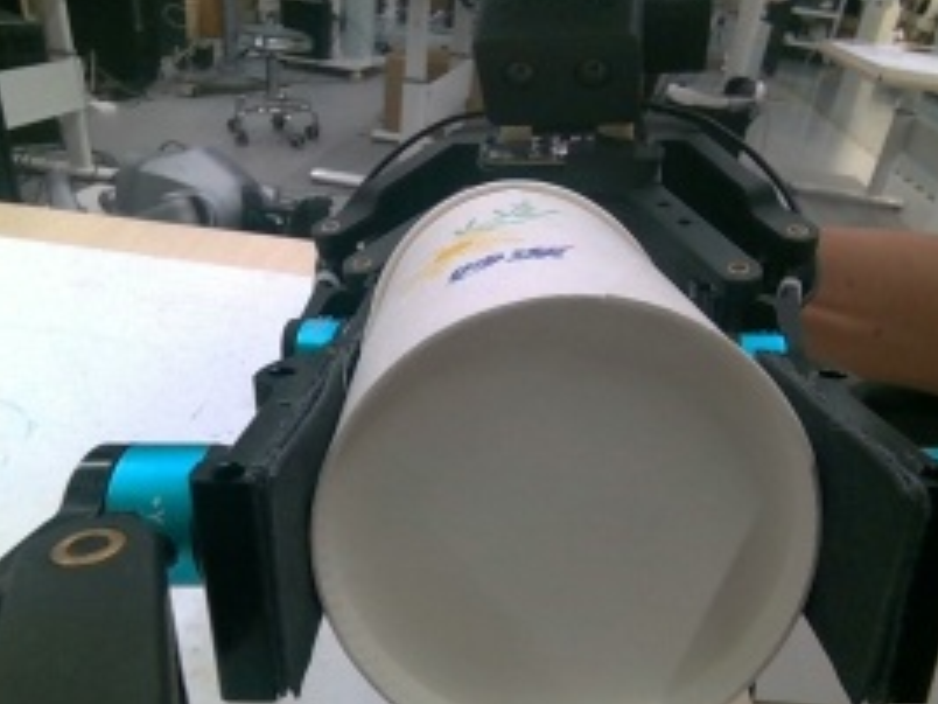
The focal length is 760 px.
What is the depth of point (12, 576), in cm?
6.2
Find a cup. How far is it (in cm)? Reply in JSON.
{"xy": [561, 506], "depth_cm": 8.0}
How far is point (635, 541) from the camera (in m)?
0.081
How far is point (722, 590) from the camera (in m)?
0.082
